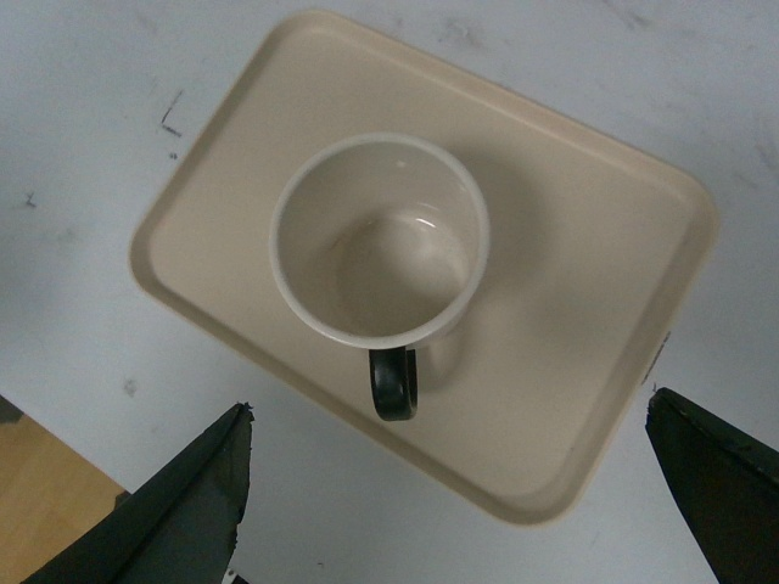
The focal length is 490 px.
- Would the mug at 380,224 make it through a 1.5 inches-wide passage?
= No
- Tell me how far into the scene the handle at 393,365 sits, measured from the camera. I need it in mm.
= 212
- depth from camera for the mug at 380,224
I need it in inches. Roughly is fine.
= 12
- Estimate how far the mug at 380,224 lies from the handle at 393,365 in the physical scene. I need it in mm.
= 119
